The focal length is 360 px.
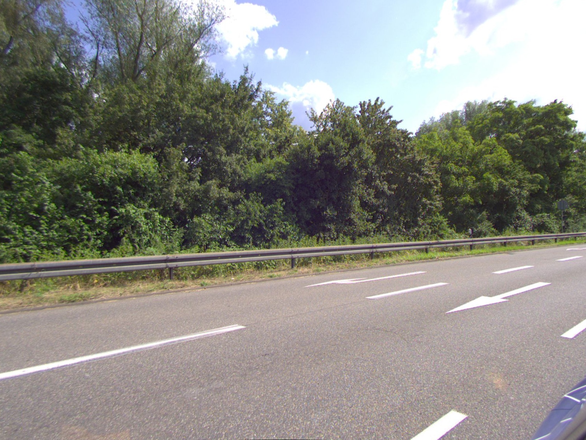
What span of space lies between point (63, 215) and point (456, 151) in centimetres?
2764

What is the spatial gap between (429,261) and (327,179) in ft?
19.0

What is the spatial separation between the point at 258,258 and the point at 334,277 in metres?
2.25

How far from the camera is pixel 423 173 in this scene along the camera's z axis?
2121 cm

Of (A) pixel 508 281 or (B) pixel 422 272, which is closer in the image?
(A) pixel 508 281

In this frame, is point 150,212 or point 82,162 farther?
point 150,212

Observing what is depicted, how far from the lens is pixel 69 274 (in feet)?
24.6

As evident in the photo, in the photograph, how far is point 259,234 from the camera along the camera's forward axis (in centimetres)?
1489

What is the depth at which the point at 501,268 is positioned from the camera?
12.1 metres

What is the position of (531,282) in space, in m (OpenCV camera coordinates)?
(5.87, 1.48, 9.11)

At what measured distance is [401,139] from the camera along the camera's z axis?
2153cm

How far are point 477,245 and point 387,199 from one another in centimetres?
549

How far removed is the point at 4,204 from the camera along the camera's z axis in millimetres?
9818

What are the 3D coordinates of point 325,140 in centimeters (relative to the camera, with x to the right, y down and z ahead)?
(154, -362, 1718)

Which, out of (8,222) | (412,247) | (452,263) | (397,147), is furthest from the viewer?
(397,147)

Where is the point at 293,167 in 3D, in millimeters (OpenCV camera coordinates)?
(-1, -2304, 16669)

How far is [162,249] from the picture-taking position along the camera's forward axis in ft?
35.9

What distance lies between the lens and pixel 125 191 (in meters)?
12.1

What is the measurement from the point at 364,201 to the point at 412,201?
140 inches

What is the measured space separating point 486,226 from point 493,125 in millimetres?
17499

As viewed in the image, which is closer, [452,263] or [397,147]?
[452,263]

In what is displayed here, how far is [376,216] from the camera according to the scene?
2019 cm

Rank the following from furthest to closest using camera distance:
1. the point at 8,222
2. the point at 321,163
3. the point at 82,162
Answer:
1. the point at 321,163
2. the point at 82,162
3. the point at 8,222
